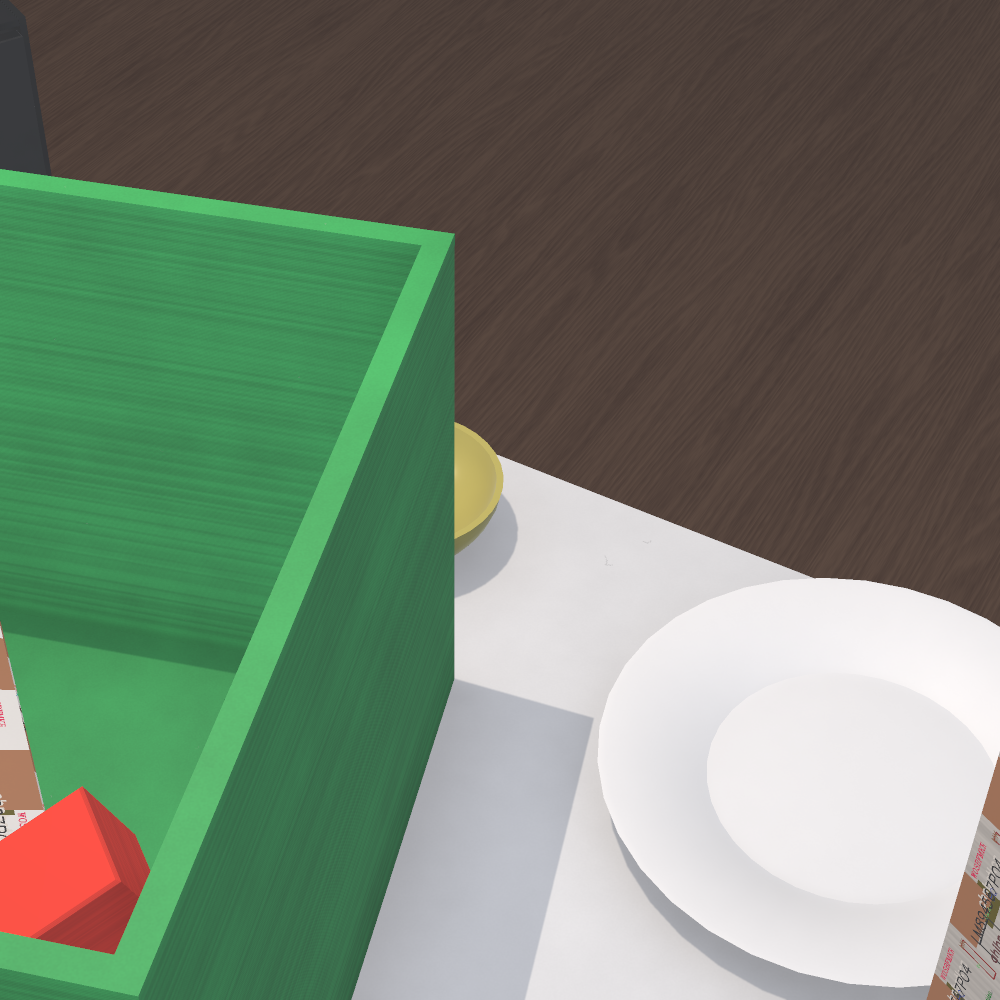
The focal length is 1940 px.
Checking: how far is the plate near (809, 770) from my camera right now? 75.7 centimeters
Check the photo: how much farther is the spot at (260, 51) than the spot at (422, 642)? 228.5 centimeters
Need depth of the spot at (287, 399) from the camera. 69.9 centimeters
